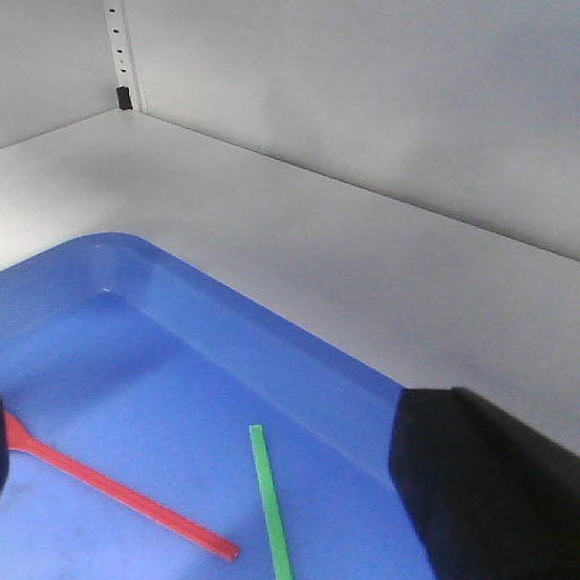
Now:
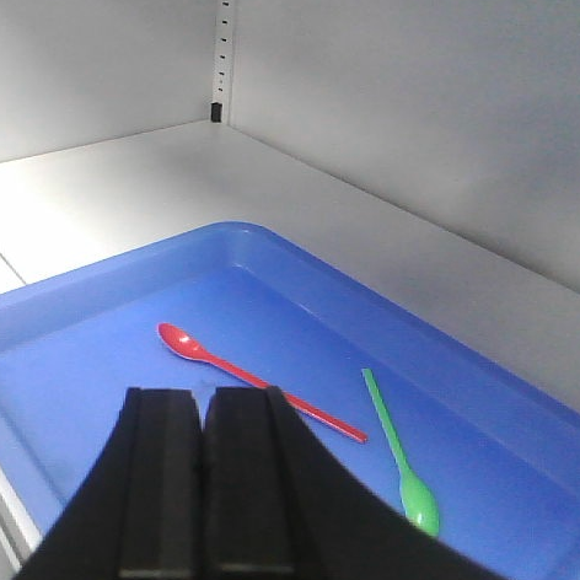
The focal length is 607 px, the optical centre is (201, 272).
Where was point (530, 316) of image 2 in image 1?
[503, 305]
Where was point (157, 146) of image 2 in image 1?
[52, 150]
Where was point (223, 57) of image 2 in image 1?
[116, 31]
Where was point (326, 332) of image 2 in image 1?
[211, 373]
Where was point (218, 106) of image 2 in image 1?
[124, 90]
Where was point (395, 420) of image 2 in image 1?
[289, 510]
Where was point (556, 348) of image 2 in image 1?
[539, 349]
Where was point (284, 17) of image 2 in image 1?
out of view
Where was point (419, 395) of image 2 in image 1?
[331, 458]
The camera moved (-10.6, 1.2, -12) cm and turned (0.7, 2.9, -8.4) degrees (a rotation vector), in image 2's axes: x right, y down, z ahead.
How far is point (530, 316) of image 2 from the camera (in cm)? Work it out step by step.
Same point in image 1: (503, 305)
Lens distortion: small
With the camera's turn undone = (503, 305) rotated by (-0.7, -2.9, 8.4) degrees = (458, 352)
Disparity in x = 458 - 530 = -72 px
Pixels from centre = 458 - 201 = 257 px
Depth = (focal length · move right - pixels from centre · move ahead) / disparity = (607 · (-10.6) - 257 · (-12)) / (-72) = (-6434.2 - (-3084)) / (-72) = -3350.2 / (-72) = 46.5 cm
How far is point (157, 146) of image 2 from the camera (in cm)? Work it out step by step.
Same point in image 1: (52, 150)
Lens distortion: small
With the camera's turn undone = (52, 150) rotated by (-0.7, -2.9, 8.4) degrees = (39, 133)
Disparity in x = 39 - 157 = -118 px
Pixels from centre = 39 - 201 = -162 px
Depth = (focal length · move right - pixels from centre · move ahead) / disparity = (607 · (-10.6) - (-162) · (-12)) / (-118) = (-6434.2 - 1944) / (-118) = -8378.2 / (-118) = 71.0 cm
